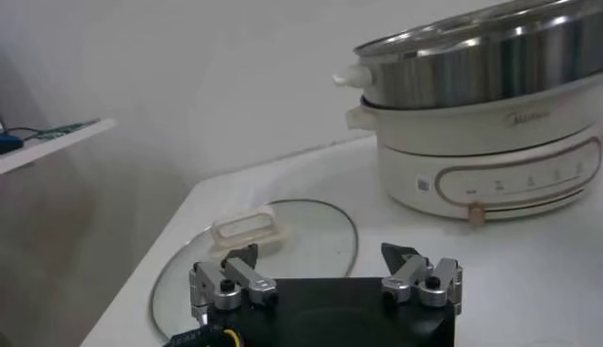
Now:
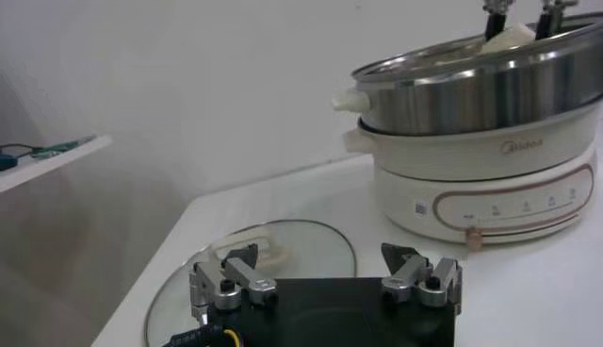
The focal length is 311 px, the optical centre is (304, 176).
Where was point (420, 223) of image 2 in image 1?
[422, 200]
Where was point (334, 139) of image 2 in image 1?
[337, 120]
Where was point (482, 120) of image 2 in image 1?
[487, 90]
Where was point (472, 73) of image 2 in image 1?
[477, 41]
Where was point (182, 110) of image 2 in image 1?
[184, 92]
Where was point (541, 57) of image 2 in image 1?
[549, 23]
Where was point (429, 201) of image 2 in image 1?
[431, 177]
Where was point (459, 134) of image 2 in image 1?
[462, 106]
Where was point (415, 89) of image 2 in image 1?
[418, 60]
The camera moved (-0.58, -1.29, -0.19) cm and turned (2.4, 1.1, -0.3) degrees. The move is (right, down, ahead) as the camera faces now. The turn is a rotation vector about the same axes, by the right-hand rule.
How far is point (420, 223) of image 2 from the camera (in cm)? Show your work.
In image 1: (422, 200)
Lens distortion: small
Corrected for the turn = (422, 200) rotated by (-2.4, -1.1, 0.3) degrees = (416, 214)
Disparity in y = 214 − 223 = -9 px, too small to triangulate
Depth ≈ 39.0 cm
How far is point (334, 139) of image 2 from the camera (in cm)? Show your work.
In image 1: (337, 120)
Lens distortion: small
Corrected for the turn = (337, 120) rotated by (-2.4, -1.1, 0.3) degrees = (331, 134)
Disparity in y = 134 − 139 = -5 px, too small to triangulate
Depth ≈ 75.3 cm
